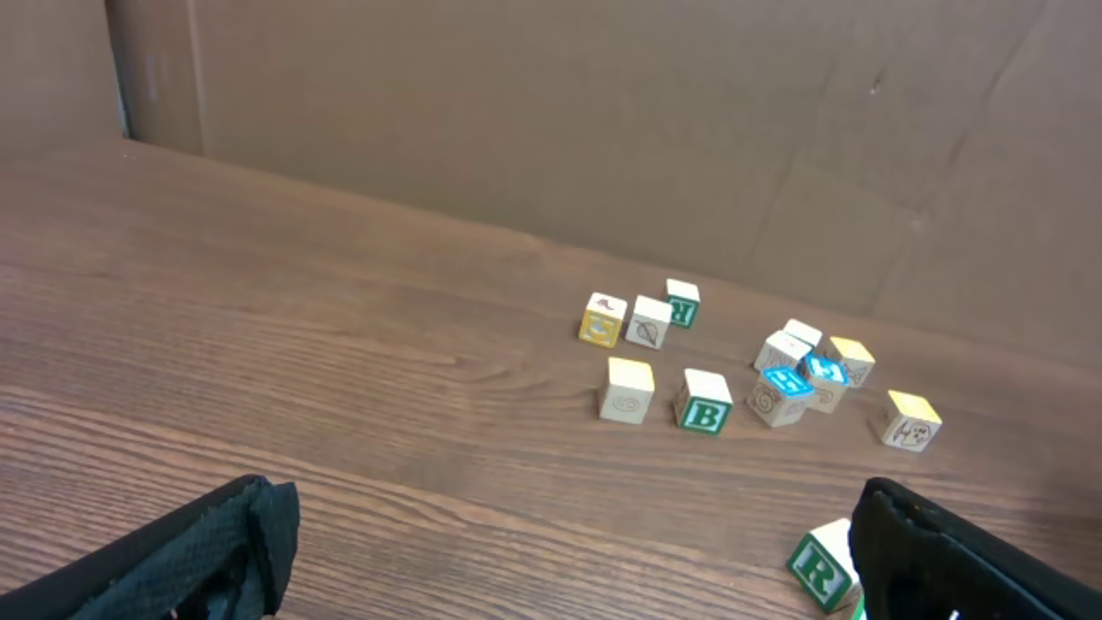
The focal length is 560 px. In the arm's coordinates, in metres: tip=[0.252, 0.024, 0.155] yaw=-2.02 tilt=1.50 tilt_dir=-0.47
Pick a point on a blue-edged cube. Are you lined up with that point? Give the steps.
Blue-edged cube: at (782, 393)
Spot straight below the gripper: below the picture
Gap right in the picture ≈ 0.200 m
Gap up in the picture ≈ 0.257 m
Picture right, in the arm's axes = (cos(yaw), sin(yaw)) = (cos(-2.02), sin(-2.02)) = (-0.434, -0.901)
Picture up, in the arm's axes = (-sin(yaw), cos(yaw)) = (0.901, -0.434)
Move = gap right * picture right + gap up * picture up = 0.200 * (-0.434, -0.901) + 0.257 * (0.901, -0.434) = (0.145, -0.292) m
Goal = tip + move = (0.252, 0.024) + (0.145, -0.292) = (0.397, -0.268) m
Distance to move = sqrt(0.145^2 + (-0.292)^2) = 0.326 m
Lined up (within 0.02 m)? 0.326 >= 0.02, so no
